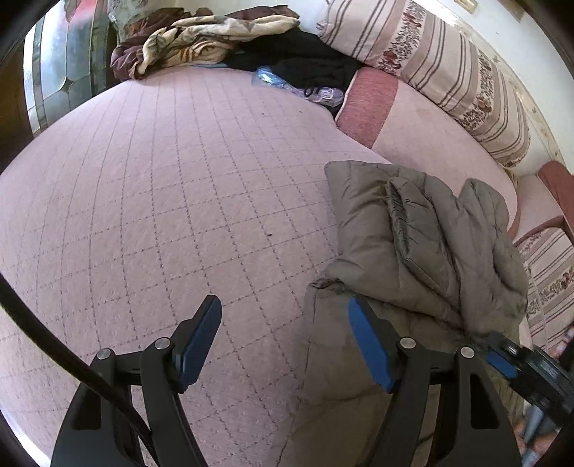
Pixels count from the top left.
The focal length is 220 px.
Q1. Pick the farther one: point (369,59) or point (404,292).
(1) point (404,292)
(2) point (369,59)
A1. 2

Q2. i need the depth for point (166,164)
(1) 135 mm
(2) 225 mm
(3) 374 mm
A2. 2

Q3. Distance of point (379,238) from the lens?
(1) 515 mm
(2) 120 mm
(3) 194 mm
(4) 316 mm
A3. 3

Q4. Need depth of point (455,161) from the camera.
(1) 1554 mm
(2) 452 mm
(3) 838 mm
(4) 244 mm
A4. 2

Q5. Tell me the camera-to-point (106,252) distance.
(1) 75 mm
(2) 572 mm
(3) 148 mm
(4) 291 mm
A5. 3

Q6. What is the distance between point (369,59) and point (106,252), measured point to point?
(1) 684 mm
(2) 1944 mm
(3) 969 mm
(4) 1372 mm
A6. 1

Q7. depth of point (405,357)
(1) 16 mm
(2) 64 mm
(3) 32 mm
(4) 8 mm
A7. 2

